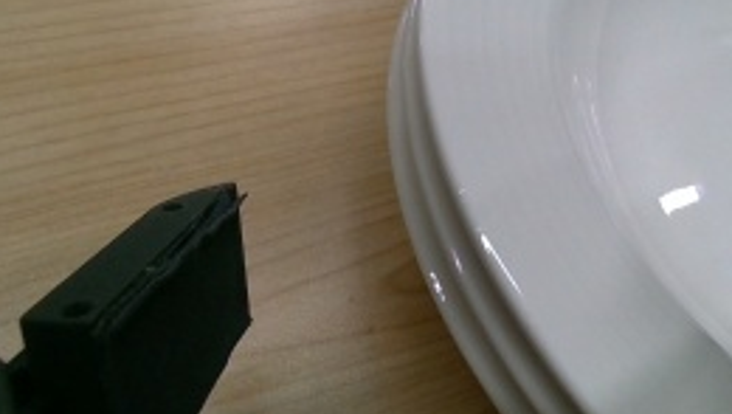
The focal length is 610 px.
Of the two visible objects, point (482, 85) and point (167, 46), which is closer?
point (482, 85)

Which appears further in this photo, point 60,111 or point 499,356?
point 60,111

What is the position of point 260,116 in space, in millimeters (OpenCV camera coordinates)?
(-26, -23, 156)

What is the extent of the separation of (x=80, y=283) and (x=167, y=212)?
0.060 ft

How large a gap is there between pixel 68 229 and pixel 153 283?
0.074 meters

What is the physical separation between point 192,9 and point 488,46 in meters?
0.097

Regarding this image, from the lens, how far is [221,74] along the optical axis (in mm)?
161

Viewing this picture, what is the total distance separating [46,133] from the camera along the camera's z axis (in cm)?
14.7

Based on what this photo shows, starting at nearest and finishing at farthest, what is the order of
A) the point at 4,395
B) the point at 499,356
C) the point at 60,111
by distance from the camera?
the point at 4,395, the point at 499,356, the point at 60,111

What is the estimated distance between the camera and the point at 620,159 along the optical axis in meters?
0.134

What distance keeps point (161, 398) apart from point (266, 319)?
56mm

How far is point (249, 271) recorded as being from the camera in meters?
0.135

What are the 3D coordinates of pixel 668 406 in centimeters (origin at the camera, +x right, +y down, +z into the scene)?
(4.0, 2.7, 7.8)

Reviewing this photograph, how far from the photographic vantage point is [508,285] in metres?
0.084

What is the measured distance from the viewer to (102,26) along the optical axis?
0.165 m

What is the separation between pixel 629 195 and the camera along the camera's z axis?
131 mm

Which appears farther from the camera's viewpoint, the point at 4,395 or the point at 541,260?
the point at 541,260

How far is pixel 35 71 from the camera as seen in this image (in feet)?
0.511

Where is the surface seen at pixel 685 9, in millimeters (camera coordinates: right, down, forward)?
(87, -54, 155)

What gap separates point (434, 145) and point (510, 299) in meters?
0.028

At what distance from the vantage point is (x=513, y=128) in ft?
0.327

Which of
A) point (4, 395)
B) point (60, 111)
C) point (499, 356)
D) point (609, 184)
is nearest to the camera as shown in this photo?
point (4, 395)

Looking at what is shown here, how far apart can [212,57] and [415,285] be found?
0.080m
